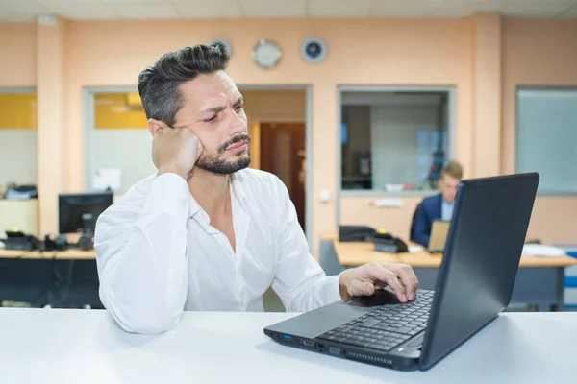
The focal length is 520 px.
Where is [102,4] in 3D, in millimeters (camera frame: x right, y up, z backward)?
(-1826, 1844, -5066)

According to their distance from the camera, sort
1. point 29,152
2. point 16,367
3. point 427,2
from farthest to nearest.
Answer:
point 29,152 → point 427,2 → point 16,367

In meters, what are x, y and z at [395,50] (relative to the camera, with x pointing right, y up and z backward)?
(1.15, 1.53, -5.56)

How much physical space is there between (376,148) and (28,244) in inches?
142

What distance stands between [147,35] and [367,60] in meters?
2.40

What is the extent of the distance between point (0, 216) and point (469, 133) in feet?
17.1

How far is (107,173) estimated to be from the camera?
19.2 feet

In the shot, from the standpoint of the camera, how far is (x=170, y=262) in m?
1.09

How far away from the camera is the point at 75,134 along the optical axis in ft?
18.9

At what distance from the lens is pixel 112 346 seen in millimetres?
830

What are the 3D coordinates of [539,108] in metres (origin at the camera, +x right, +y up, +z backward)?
(2.77, 0.93, -5.69)

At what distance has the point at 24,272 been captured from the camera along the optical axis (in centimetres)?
373

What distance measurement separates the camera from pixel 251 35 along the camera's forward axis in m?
5.53

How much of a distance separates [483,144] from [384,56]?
1.41 metres

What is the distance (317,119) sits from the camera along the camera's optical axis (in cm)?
559

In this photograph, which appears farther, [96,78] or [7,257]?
[96,78]

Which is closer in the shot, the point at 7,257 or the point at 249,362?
the point at 249,362

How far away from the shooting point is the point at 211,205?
5.33 ft

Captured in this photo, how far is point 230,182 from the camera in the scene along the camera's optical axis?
5.45 feet

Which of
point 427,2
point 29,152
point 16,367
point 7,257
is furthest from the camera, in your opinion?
point 29,152

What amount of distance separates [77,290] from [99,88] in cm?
278

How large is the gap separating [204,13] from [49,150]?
2224mm
